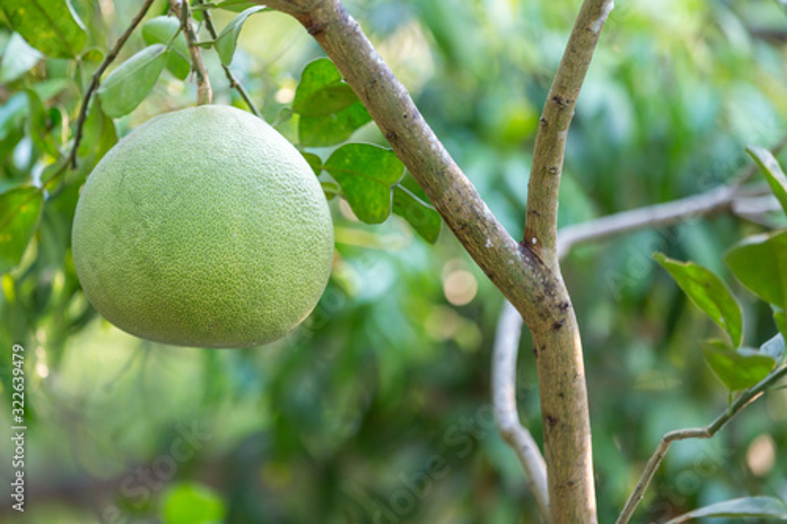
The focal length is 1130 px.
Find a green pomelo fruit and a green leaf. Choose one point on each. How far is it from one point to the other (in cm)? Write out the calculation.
Green pomelo fruit: at (202, 232), depth ≈ 66.0 cm
Green leaf: at (707, 295), depth ≈ 70.0 cm
Offset in the image plane ≈ 31.0 cm
Depth offset = 70.0 - 66.0 = 4.0 cm
Straight-line distance = √(offset in the image plane² + depth offset²) = √(31.0² + 4.0²) = 31.3 cm
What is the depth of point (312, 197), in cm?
70.1
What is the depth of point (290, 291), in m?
0.691
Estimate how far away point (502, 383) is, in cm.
95.0
